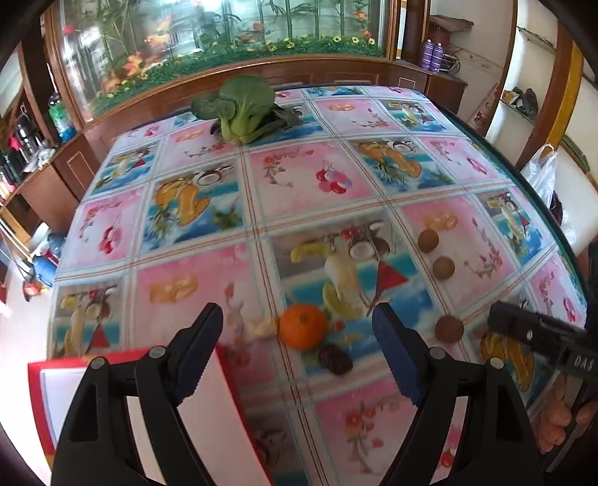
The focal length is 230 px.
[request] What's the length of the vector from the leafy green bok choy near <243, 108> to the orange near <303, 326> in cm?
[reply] about 28.0cm
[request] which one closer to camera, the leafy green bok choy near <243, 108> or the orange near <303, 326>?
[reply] the orange
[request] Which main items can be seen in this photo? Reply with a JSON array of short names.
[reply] ["patterned tablecloth", "leafy green vegetable", "orange fruit", "dark wrinkled item", "small round brown items", "red-rimmed white tray or box", "black gripper fingers", "hand holding a black device", "purple bottles", "white plastic bag"]
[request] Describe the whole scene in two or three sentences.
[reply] A table covered with a colourful pink and blue patterned cloth holds a leafy green vegetable, an orange fruit, a dark wrinkled item and a few small round brown items. Two black gripper fingers reach in from the bottom, next to a white tray or box with a red rim, and a hand holds a black device on the right. Behind the table are wooden cabinets and a glass panel decorated with plants and flowers.
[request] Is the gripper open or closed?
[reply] It is open.
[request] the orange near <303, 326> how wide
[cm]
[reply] about 3.3cm
